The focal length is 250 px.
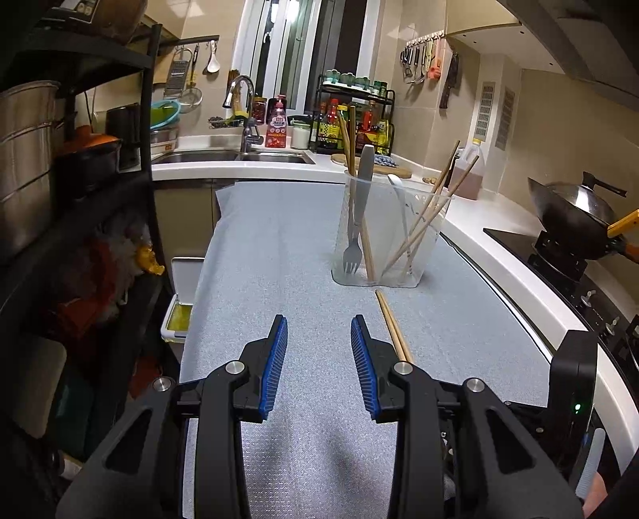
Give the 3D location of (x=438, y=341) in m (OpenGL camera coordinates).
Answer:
(0.151, -0.104, -0.274)

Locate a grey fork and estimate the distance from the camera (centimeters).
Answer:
(358, 216), 30.1 centimeters

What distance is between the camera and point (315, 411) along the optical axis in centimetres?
18.7

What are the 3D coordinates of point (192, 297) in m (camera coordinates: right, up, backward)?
(-0.504, -0.149, -0.872)

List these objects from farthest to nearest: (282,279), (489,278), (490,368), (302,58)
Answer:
1. (302,58)
2. (489,278)
3. (282,279)
4. (490,368)

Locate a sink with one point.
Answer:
[232, 157]

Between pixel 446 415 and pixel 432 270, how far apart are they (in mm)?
395

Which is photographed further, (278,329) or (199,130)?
(199,130)

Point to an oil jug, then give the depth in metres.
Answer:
(471, 185), 0.801 metres

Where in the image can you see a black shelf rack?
(100, 207)

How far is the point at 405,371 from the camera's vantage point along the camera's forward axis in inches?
2.92

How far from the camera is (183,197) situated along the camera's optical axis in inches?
27.67

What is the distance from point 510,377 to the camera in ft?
0.720

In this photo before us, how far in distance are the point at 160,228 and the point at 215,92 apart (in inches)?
30.65

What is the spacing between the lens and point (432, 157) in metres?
0.903

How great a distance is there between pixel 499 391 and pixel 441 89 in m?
1.044

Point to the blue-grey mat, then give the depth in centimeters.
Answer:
(280, 260), 38.2 centimeters

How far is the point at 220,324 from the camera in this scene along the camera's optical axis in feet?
0.836

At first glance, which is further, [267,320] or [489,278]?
[489,278]

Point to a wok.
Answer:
(575, 212)

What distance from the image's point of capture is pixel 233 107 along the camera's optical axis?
1.017 meters

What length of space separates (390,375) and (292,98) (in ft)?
4.744

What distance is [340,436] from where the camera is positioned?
16.7 centimetres
